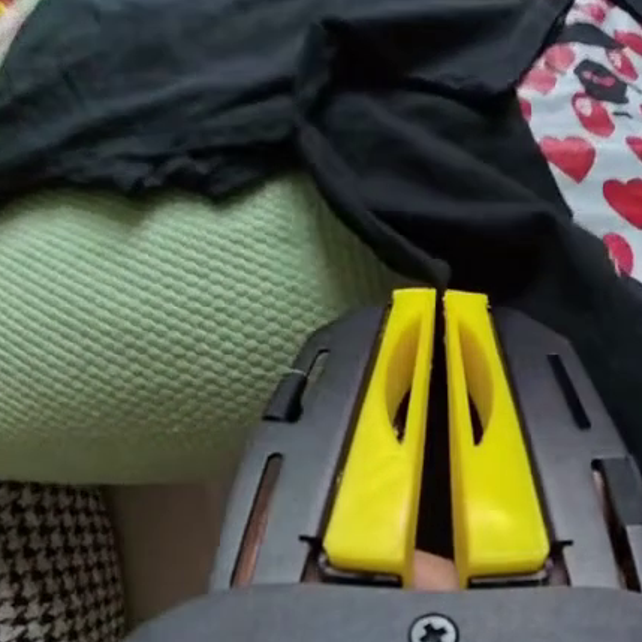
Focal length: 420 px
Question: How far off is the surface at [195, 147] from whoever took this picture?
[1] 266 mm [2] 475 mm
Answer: [1]

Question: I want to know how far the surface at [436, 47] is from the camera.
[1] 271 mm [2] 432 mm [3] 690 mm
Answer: [1]

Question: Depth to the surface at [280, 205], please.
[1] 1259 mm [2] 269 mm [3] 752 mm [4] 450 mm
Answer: [2]

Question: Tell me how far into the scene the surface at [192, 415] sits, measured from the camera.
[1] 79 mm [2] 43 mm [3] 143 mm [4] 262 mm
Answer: [4]

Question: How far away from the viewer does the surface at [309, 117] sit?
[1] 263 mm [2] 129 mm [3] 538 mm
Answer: [1]

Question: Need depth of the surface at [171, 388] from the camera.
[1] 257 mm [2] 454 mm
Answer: [1]

